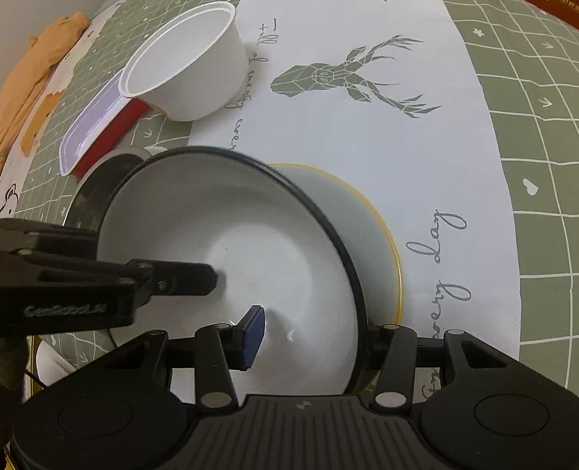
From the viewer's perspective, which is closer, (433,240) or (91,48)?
(433,240)

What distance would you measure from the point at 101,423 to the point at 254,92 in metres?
0.311

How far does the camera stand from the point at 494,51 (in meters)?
0.216

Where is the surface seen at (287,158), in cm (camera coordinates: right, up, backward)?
(-0.2, 6.6, -24.9)

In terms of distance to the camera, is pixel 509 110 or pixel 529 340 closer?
pixel 529 340

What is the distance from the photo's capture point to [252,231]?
6.15 inches

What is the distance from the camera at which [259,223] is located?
0.506 ft

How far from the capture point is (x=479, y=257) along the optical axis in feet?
0.579

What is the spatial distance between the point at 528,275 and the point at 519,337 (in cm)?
4.5

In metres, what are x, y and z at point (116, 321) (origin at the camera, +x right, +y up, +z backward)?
(-0.070, -0.034, -0.101)

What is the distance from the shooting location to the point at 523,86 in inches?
7.75

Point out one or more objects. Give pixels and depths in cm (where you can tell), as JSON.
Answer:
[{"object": "orange cloth", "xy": [28, 78]}, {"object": "blue bowl", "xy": [259, 233], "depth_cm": 15.5}, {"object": "yellow-rimmed dish", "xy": [375, 229]}]

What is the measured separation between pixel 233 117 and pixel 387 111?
152 millimetres

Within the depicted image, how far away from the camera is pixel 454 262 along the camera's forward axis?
0.596ft

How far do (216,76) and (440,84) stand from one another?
0.696ft

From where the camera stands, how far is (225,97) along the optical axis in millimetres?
285

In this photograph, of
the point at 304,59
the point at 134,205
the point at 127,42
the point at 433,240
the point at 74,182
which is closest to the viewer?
the point at 134,205

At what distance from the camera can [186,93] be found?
0.820 ft
